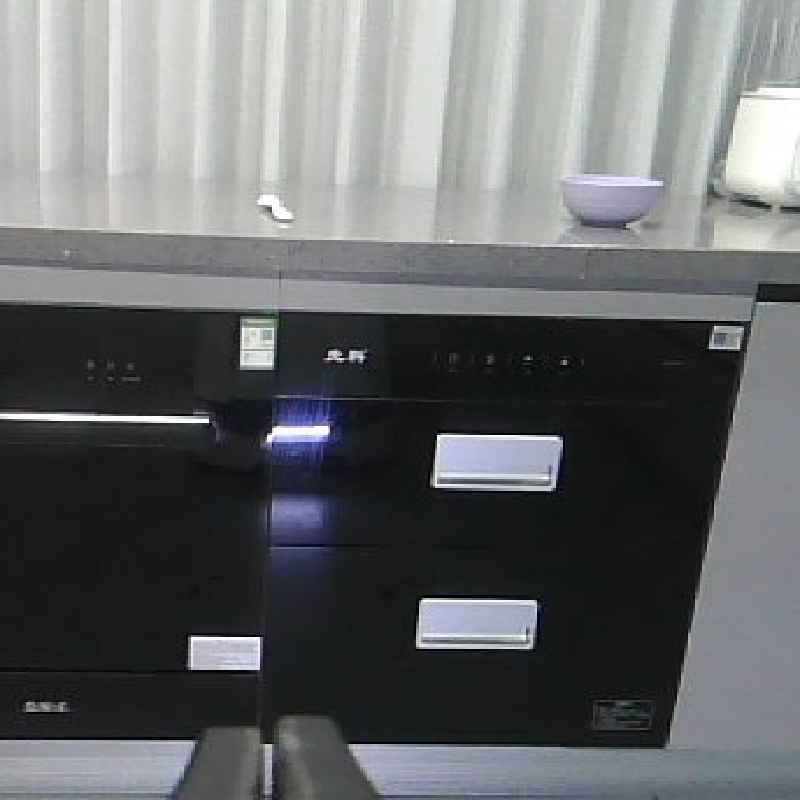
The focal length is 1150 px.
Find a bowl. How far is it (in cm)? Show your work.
Location: (603, 198)
Edge pixels: (563, 201), (656, 201)
Apparent size = 656 - 563 = 93 px
Real size: about 12.2 cm
Depth = focal length * real size / apparent size = 1150 * 12.2 / 93 = 150.9 cm
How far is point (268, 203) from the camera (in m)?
1.564
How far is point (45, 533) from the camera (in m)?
1.464
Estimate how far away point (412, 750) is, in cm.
165.6
